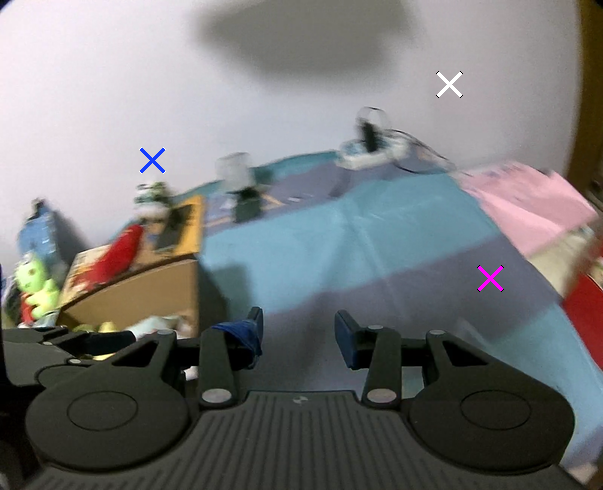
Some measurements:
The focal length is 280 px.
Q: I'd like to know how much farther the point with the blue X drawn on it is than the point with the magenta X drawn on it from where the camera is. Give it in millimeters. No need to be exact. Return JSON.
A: {"answer_mm": 277}
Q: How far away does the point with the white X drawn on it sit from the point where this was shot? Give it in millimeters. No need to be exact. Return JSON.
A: {"answer_mm": 597}
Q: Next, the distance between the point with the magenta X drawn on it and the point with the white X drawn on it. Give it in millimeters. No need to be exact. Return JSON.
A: {"answer_mm": 557}
